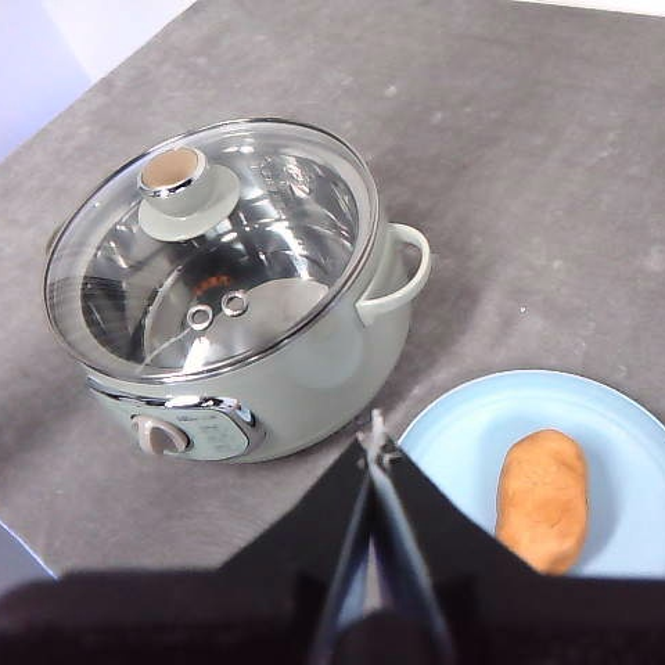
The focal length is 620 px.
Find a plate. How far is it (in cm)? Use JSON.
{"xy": [650, 529], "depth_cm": 38.6}
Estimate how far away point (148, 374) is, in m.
0.374
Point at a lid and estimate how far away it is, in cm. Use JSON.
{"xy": [229, 234], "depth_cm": 53.2}
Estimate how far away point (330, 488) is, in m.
0.103
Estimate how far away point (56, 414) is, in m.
0.546
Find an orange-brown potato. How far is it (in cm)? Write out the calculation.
Position in the image: (543, 484)
Endpoints: (498, 502), (586, 502)
Apparent size = 586 - 498 = 88 px
Actual size ~ 4.9 cm
Distance from the camera = focal length * actual size / apparent size = 620 * 4.9 / 88 = 34.5 cm
